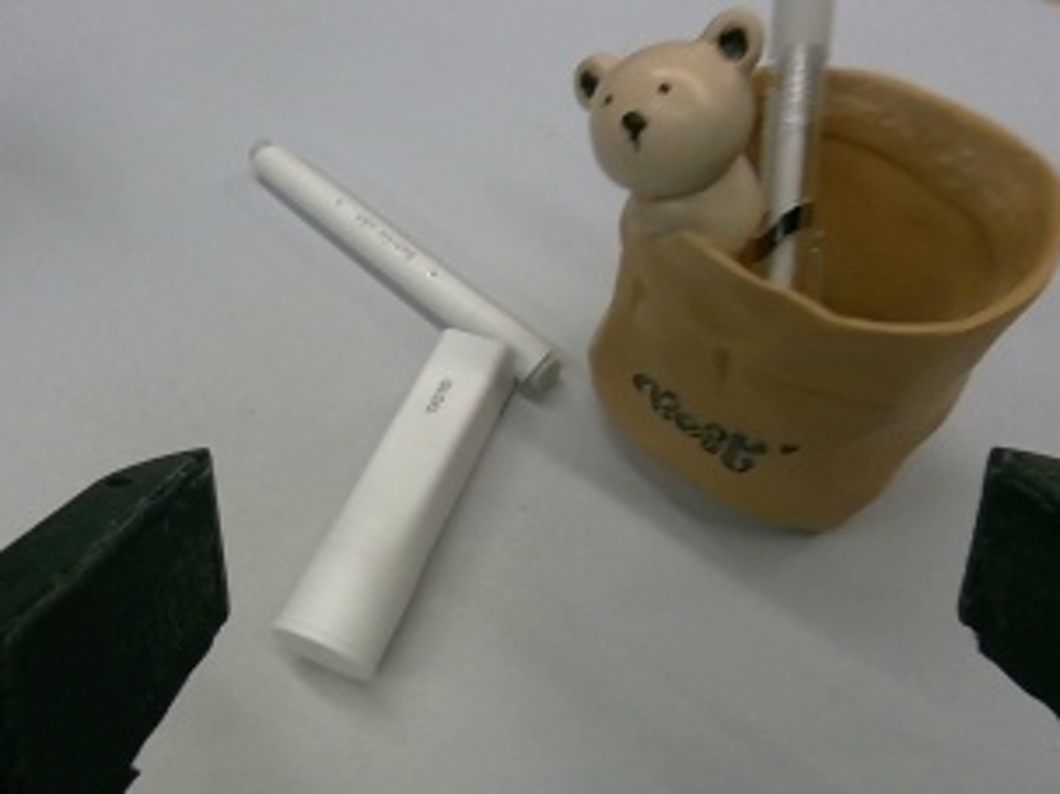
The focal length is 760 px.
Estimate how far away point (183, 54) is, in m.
0.326
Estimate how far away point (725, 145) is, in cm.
12.4
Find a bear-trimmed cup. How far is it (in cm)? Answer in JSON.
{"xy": [781, 390], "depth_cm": 14.2}
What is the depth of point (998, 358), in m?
0.209
